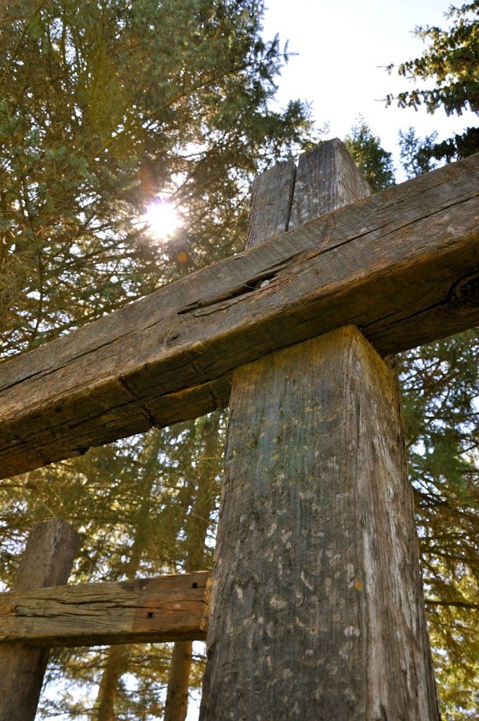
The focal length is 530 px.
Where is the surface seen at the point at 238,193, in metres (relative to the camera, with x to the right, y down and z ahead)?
(-0.01, -2.10, 6.69)

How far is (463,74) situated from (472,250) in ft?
12.9

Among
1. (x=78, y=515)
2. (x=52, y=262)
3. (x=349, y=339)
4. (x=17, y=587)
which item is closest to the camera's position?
(x=349, y=339)

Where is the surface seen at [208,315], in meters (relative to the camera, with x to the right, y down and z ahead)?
(-0.08, -0.11, 1.37)

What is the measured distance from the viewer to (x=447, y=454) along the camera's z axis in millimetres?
5211

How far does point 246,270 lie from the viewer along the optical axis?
1393 millimetres

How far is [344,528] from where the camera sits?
958mm

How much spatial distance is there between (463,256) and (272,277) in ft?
1.48

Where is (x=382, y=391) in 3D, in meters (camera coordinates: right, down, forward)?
(0.34, 0.07, 1.25)

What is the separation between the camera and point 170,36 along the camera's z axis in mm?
5148

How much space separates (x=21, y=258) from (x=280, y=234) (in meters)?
3.60

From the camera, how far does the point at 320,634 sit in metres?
0.88

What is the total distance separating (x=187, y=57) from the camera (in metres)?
5.54

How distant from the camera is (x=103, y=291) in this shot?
16.1 ft

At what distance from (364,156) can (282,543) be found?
7.30m

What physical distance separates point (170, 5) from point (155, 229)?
7.42ft

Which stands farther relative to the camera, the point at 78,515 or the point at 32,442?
the point at 78,515

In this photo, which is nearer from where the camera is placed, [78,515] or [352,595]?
[352,595]

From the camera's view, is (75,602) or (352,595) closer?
(352,595)

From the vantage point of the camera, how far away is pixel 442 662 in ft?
21.2

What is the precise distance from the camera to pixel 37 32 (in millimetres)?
3857

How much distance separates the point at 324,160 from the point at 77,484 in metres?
5.22

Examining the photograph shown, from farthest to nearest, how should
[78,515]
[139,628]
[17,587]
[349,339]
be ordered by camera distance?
1. [78,515]
2. [17,587]
3. [139,628]
4. [349,339]
